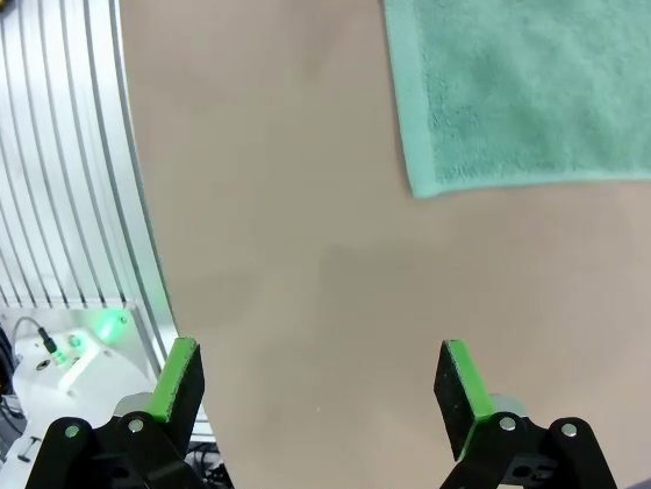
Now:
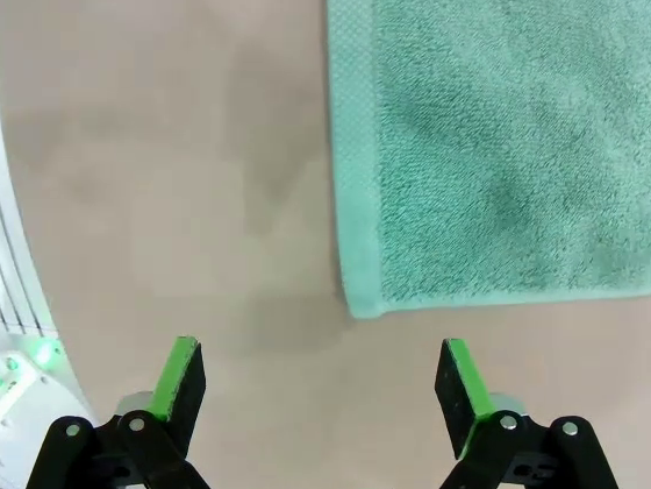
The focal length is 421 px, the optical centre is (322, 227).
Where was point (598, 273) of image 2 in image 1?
[593, 155]
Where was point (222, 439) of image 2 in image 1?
[306, 341]
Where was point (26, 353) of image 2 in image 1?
[89, 328]
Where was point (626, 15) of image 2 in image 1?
out of view
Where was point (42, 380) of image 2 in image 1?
[105, 353]
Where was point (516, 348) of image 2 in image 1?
[542, 224]
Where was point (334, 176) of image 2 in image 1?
[394, 86]
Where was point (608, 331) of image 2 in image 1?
[613, 210]
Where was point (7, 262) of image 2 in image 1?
[73, 238]
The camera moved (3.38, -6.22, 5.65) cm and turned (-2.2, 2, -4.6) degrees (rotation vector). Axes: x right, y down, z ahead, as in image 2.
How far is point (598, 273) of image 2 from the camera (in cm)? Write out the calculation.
Match in image 1: (593, 155)
Lens distortion: too large to triangulate
Depth by eye ≈ 17.4 cm
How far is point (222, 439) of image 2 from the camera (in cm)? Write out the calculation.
Match in image 1: (306, 341)
Lens distortion: too large to triangulate
Depth by eye ≈ 22.9 cm
